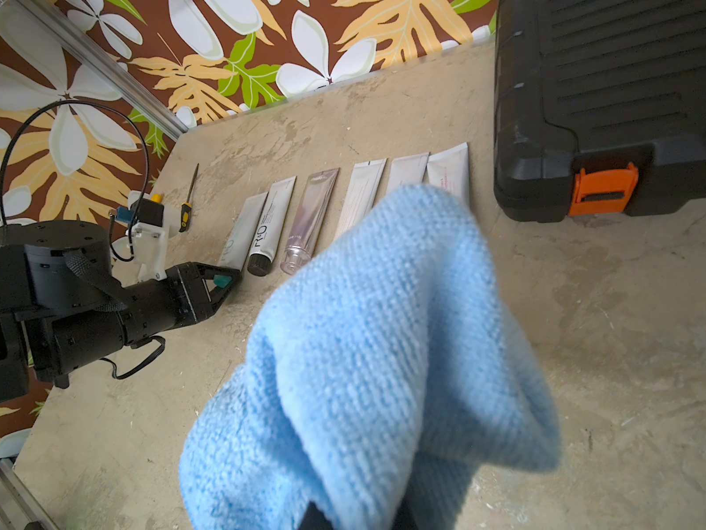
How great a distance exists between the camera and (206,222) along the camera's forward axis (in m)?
0.550

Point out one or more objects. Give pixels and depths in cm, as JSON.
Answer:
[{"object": "blue cloth", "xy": [389, 343], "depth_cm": 6.2}]

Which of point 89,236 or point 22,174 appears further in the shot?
point 22,174

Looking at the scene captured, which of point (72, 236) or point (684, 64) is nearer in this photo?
point (684, 64)

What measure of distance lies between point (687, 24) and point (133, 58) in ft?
2.856

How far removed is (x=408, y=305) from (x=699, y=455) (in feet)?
0.858

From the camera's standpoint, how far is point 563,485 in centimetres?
20.9

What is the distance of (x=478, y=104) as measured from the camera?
1.214 feet

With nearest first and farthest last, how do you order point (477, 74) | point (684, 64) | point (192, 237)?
point (684, 64), point (477, 74), point (192, 237)

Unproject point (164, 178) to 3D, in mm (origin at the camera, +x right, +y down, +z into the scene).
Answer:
(-446, -192, 703)

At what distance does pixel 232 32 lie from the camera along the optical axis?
0.532m

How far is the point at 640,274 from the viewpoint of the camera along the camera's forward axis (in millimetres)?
234

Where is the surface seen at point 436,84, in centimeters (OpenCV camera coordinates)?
(11.8, -23.7, 41.8)

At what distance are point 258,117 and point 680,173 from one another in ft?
2.071

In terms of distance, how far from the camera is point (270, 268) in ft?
1.395

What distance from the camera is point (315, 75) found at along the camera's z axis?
1.863 feet

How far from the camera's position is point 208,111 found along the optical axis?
72.6 centimetres

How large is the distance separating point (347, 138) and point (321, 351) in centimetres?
44.0
